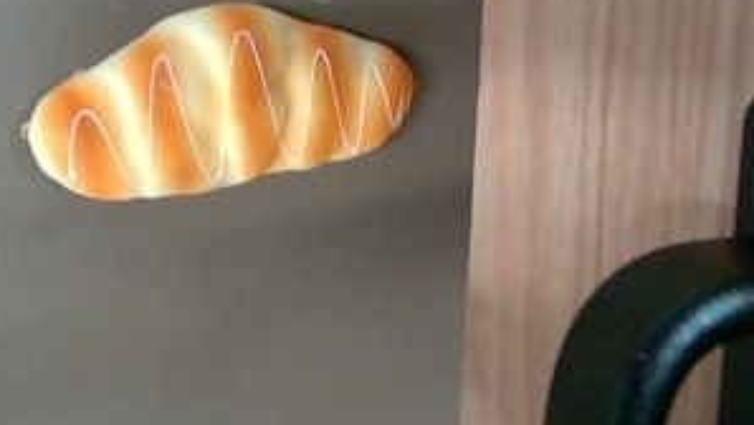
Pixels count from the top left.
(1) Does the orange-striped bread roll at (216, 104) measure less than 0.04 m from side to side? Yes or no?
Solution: no
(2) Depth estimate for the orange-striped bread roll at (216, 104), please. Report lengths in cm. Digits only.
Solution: 32.1
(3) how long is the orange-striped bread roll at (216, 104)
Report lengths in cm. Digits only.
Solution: 13.3
